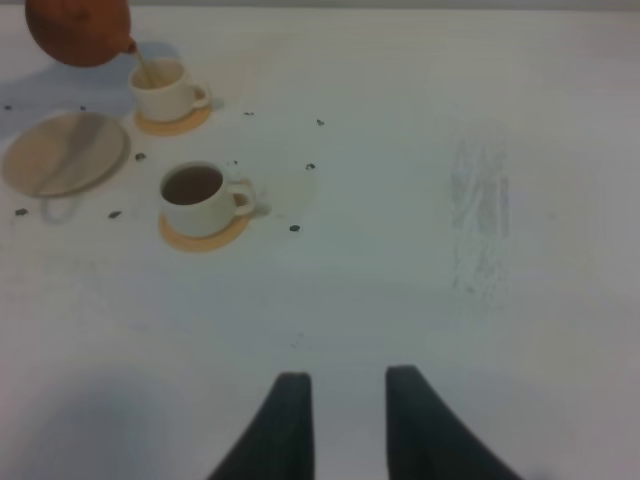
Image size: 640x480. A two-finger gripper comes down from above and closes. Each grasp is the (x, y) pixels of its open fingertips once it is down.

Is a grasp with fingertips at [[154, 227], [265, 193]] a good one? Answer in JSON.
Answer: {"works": true}

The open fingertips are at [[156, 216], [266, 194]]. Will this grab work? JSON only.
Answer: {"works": true}

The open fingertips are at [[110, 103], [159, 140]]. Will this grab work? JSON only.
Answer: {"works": false, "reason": "slips"}

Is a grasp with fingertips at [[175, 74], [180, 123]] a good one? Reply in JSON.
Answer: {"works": true}

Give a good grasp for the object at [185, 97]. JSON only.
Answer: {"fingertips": [[147, 127], [192, 75]]}

